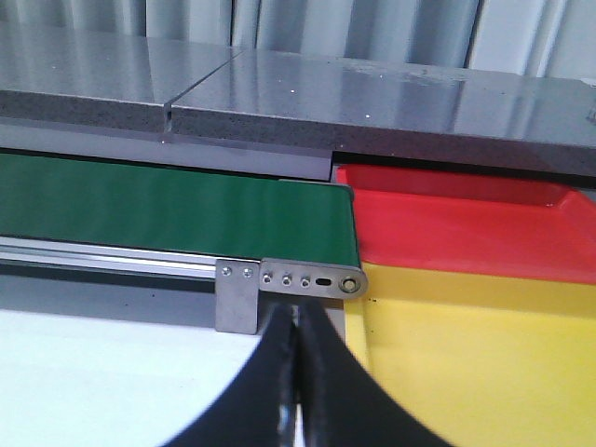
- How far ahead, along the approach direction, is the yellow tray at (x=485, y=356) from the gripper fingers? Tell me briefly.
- Still 20.4 centimetres.
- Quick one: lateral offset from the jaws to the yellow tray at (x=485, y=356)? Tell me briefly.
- Estimate: 14.5 centimetres right.
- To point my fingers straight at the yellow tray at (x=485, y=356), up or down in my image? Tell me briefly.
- Down, as the camera sees it.
